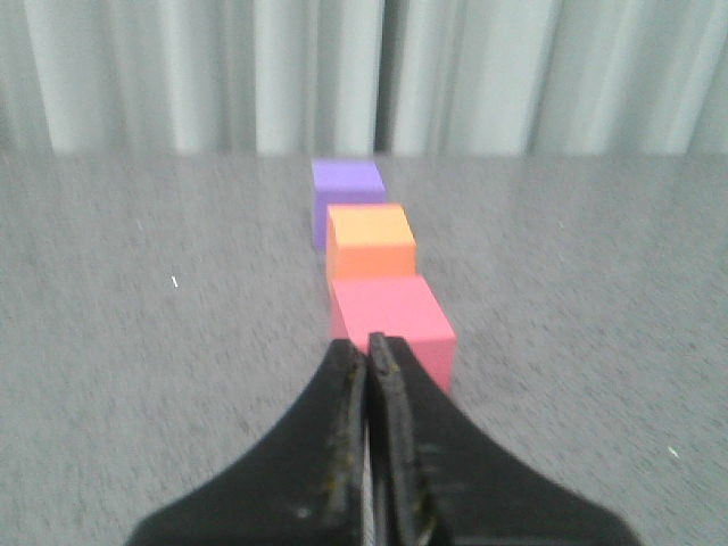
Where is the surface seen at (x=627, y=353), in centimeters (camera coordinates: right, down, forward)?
(18.9, 7.6, 40.4)

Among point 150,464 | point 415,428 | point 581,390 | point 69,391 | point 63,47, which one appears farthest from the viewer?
point 63,47

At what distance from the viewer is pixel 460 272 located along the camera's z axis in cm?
48.5

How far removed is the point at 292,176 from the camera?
63.8cm

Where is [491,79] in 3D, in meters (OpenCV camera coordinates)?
(0.163, -0.217, 0.720)

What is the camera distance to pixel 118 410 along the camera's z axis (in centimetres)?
32.7

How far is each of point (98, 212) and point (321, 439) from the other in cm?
52.4

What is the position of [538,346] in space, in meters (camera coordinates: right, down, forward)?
(0.125, 0.071, 0.405)

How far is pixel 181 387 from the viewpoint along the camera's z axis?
13.62 inches

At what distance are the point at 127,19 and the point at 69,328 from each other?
39.3 cm

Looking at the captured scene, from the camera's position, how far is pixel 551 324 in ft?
1.406

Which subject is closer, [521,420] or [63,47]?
[521,420]

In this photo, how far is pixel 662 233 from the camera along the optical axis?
1.884 feet

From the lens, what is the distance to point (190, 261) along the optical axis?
471 millimetres

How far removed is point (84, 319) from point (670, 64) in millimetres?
765

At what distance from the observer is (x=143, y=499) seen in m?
0.279

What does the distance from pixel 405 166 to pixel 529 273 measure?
0.250m

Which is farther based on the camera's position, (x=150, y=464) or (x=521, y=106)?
(x=521, y=106)

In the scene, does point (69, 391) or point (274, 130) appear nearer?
point (69, 391)

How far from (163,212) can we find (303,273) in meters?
0.173

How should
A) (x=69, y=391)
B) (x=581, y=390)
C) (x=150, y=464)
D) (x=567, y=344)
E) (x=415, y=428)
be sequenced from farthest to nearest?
1. (x=567, y=344)
2. (x=581, y=390)
3. (x=69, y=391)
4. (x=150, y=464)
5. (x=415, y=428)

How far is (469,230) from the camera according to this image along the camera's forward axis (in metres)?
0.556

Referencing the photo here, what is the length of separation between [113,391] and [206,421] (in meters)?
0.063
